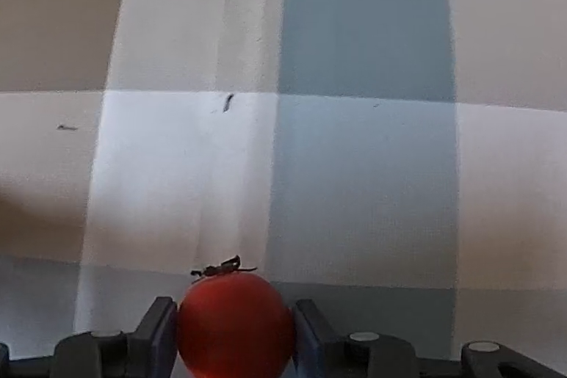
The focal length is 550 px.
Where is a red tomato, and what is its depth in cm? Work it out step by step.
Location: (237, 337)
Opposite edges: (185, 295), (282, 370)
Apparent span = sqrt((282 - 185)^2 + (370 - 295)^2) = 123 px
Physical span ≈ 3.1 cm
Distance = focal length * physical span / apparent span = 550 * 3.1 / 123 = 13.9 cm
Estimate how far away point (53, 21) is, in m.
0.211
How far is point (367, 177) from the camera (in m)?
0.180
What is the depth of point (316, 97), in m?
0.189
